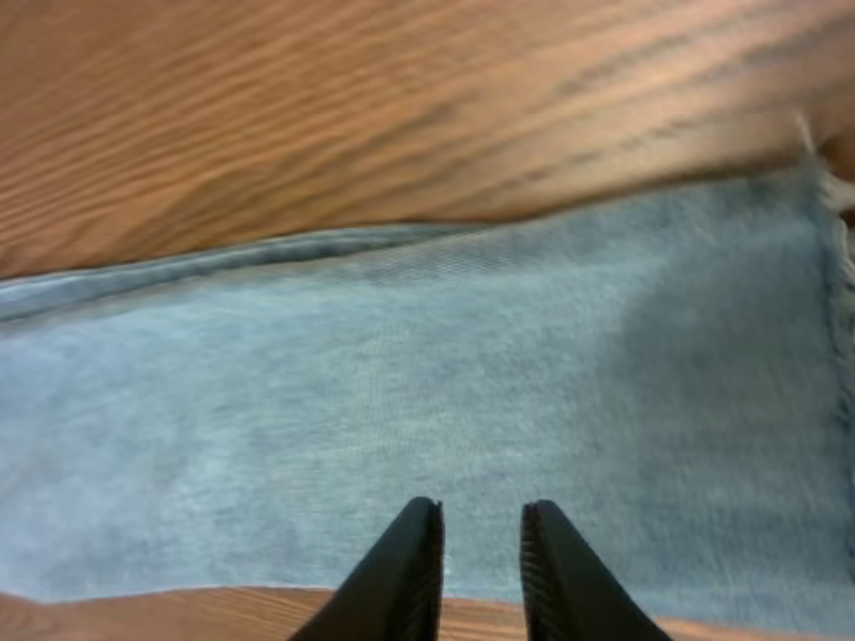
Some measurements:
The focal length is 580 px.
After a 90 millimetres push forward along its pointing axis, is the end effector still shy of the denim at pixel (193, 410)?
Yes
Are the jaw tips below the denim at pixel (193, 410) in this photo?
Yes
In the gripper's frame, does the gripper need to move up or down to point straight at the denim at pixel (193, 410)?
Down
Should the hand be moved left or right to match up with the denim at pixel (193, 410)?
Left
